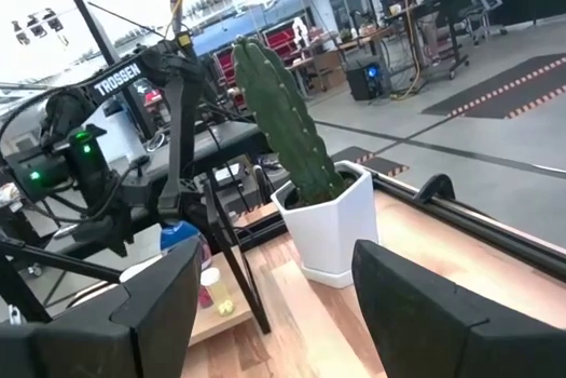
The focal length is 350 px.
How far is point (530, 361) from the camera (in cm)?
4.5
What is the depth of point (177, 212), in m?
0.618
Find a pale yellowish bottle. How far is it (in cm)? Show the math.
Location: (211, 282)
Opposite edges: (207, 269), (226, 315)
Size in the image = sqrt((226 - 207)^2 + (315 - 269)^2) = 50 px
Physical size ≈ 7.0 cm
Depth = focal length * physical size / size in the image = 350 * 7.0 / 50 = 49.0 cm
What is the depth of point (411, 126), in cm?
355.2
